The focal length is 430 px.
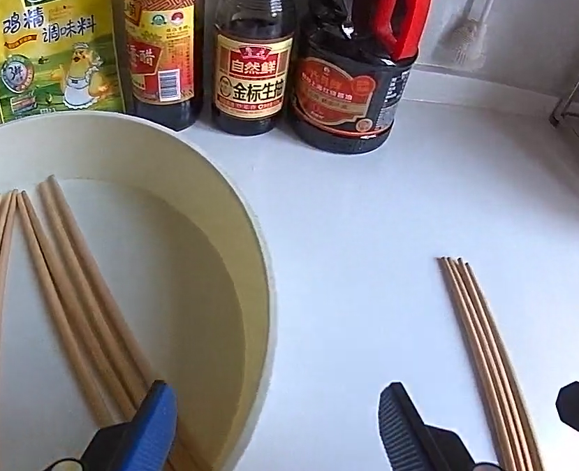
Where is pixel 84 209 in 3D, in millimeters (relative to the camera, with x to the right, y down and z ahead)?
(-145, -21, 278)

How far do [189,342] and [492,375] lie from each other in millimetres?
205

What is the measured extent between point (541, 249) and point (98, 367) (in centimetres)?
37.4

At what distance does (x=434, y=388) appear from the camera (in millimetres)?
258

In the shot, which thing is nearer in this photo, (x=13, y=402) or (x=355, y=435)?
(x=13, y=402)

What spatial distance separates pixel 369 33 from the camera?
0.301 meters

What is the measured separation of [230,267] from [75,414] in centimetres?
12.6

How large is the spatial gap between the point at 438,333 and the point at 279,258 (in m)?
0.126

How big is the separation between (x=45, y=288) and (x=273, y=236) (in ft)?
0.540

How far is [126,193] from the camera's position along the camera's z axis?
29.1cm

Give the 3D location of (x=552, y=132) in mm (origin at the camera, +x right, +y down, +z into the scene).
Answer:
(352, -147, 487)

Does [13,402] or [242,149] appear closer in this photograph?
[13,402]

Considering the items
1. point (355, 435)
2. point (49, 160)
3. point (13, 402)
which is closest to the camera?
point (13, 402)

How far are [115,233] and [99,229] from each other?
13 millimetres

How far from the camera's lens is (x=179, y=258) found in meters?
0.265

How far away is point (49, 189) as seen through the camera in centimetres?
28.1

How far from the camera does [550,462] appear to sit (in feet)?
0.757

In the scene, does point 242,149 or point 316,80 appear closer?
point 316,80

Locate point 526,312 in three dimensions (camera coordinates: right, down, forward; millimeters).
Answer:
(193, 58, 306)

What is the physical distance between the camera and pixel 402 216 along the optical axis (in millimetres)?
346

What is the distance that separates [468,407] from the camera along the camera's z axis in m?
0.253

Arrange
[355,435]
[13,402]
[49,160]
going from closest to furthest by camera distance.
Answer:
[13,402] → [355,435] → [49,160]

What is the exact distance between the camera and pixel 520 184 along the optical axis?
402 millimetres
